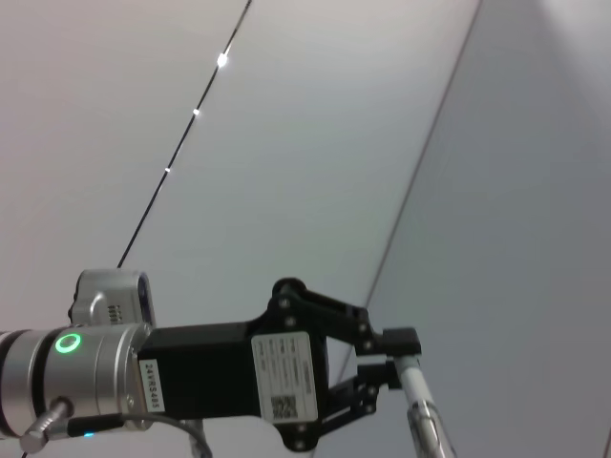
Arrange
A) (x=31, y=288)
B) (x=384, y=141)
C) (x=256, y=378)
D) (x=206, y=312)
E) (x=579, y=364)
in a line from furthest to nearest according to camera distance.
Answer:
(x=384, y=141) > (x=206, y=312) > (x=31, y=288) > (x=579, y=364) > (x=256, y=378)

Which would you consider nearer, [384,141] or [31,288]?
[31,288]

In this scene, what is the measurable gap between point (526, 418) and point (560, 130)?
1.162ft

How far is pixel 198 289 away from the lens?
0.787 m

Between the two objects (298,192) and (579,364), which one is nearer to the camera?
(579,364)

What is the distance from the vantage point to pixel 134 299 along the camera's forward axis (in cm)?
35.7

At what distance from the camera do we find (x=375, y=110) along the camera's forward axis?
909mm

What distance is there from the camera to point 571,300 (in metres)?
0.606

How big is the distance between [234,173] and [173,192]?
9.0 centimetres

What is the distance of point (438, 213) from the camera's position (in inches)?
33.06

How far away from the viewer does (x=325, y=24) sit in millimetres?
887

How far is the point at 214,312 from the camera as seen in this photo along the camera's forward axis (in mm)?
793

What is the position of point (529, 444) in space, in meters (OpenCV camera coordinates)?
(0.212, 0.209, 0.570)

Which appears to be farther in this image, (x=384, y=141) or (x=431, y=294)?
(x=384, y=141)

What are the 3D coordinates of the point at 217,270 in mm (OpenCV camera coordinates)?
(-131, 56, 799)

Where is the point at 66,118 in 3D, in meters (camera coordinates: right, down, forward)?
(-0.308, -0.140, 0.732)

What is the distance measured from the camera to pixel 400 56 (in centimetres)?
93.2

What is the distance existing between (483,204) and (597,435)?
33.4cm

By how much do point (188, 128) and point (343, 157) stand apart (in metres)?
0.235

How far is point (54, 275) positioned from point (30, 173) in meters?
0.128

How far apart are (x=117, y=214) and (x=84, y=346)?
0.478m

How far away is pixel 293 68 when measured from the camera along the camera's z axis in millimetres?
863

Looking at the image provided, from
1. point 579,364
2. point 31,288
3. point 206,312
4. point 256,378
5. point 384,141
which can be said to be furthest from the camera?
point 384,141
